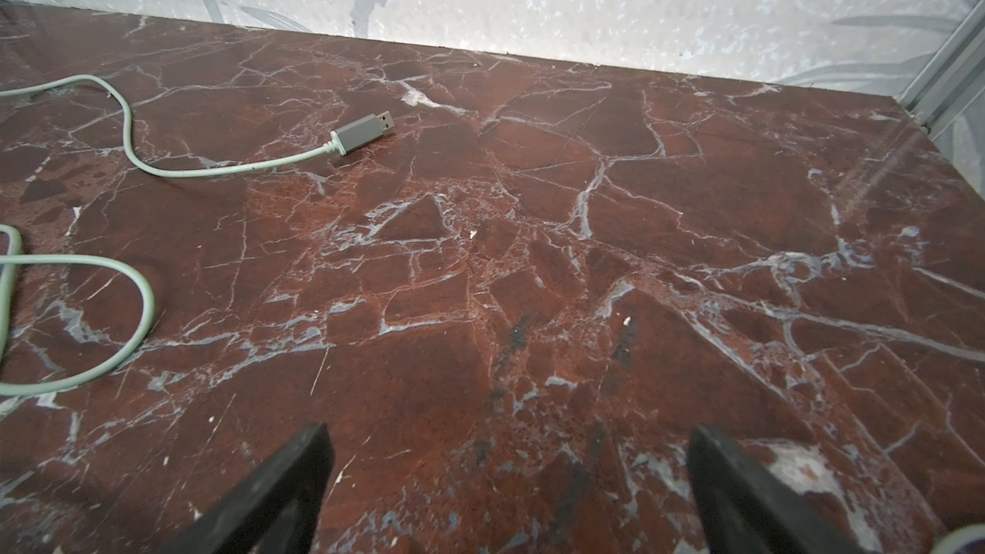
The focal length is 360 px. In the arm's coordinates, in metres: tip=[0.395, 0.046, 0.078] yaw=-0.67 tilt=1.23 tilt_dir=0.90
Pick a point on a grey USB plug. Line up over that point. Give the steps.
Grey USB plug: at (363, 132)
Where the gripper would land: (499, 498)
Error right in the image: about -0.105 m
Error up in the image: about 0.220 m
Image right, in the arm's axes = (cos(yaw), sin(yaw)) = (cos(-0.67), sin(-0.67)) = (0.784, -0.621)
Image up, in the arm's axes = (-sin(yaw), cos(yaw)) = (0.621, 0.784)
Move = error right * image right + error up * image up = -0.105 * (0.784, -0.621) + 0.220 * (0.621, 0.784) = (0.054, 0.238) m
Goal = tip + move = (0.395, 0.046) + (0.054, 0.238) = (0.449, 0.284) m
Distance to move = sqrt(0.054^2 + 0.238^2) = 0.244 m
Lined up before the move (within 0.02 m)? 0.244 >= 0.02, so no
